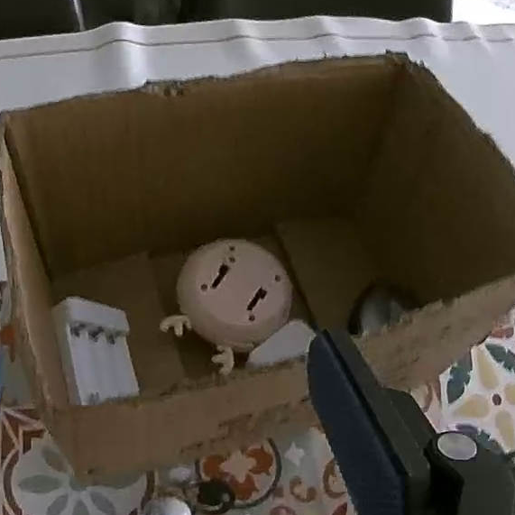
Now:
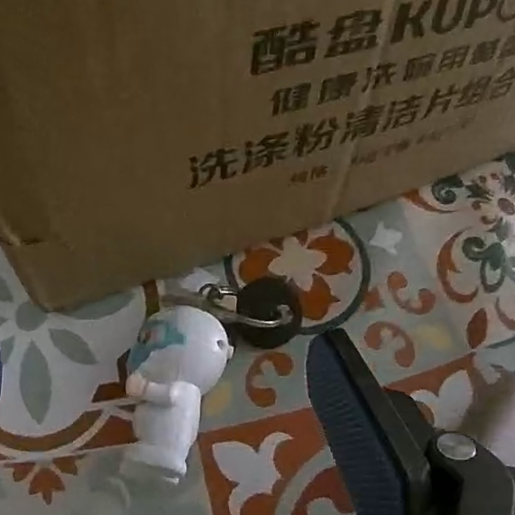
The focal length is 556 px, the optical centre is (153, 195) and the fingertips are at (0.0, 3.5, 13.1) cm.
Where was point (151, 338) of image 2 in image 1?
out of view
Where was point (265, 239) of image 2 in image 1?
[221, 451]
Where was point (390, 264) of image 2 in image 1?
[294, 471]
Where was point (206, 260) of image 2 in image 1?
[185, 460]
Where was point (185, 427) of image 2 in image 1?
out of view
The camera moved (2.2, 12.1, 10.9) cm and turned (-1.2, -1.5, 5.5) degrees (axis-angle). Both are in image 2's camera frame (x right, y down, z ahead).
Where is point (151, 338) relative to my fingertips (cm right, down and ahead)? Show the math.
Same point in image 1: out of view, so can't triangulate
Estimated depth ≈ 14.7 cm
Right of the camera = (x − centre x) × depth / focal length = (151 − 153) × 14.7 / 556 = -0.1 cm
Down from the camera = (y − centre y) × depth / focal length = (338 − 195) × 14.7 / 556 = 3.8 cm
From the fingertips = (right, down, depth) − fingertips = (-0.1, 3.8, 14.7) − (0.0, 3.5, 13.1) = (-0.1, 0.3, 1.6) cm
If I closed now, would that point be between the fingertips? maybe
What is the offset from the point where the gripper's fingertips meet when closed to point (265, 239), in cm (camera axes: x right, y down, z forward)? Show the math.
Same point in image 1: (221, 451)
Lens distortion: too large to triangulate
Estimated depth ≈ 18.1 cm
Right of the camera = (x − centre x) × depth / focal length = (265 − 153) × 18.1 / 556 = 3.6 cm
Down from the camera = (y − centre y) × depth / focal length = (239 − 195) × 18.1 / 556 = 1.4 cm
From the fingertips = (right, down, depth) − fingertips = (3.6, 1.4, 18.1) − (0.0, 3.5, 13.1) = (3.6, -2.1, 5.0) cm
If I closed now, would that point be between the fingertips? no
